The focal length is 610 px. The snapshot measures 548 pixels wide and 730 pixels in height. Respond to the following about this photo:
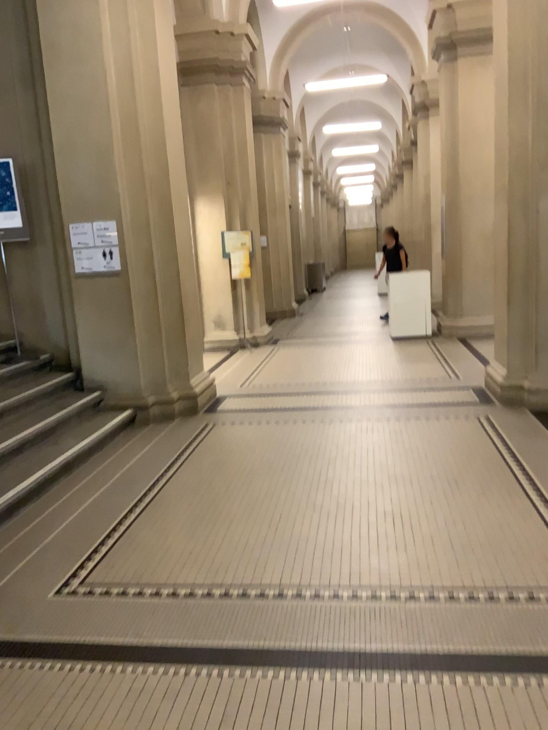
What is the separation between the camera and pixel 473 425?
4.83 meters

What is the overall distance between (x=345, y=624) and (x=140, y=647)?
0.80 meters

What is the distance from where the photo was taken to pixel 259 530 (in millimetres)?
3275

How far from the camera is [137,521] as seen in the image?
347 centimetres

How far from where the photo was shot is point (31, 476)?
3.97 meters

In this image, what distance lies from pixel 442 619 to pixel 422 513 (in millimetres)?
965

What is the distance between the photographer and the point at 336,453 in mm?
4395

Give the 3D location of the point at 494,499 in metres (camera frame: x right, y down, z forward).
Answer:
(1.23, 0.77, 3.45)

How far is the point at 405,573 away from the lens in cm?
275

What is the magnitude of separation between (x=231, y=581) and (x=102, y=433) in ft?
8.02

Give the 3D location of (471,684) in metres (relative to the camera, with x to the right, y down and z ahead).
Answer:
(0.65, 1.08, 2.05)

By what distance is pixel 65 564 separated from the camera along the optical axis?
304 centimetres

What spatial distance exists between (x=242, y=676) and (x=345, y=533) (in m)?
1.14

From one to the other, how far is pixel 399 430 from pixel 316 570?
7.14 feet

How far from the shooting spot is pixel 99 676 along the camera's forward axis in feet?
7.23

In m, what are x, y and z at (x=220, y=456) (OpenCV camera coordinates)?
(-0.40, 0.68, 4.47)

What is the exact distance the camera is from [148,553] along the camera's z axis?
310cm
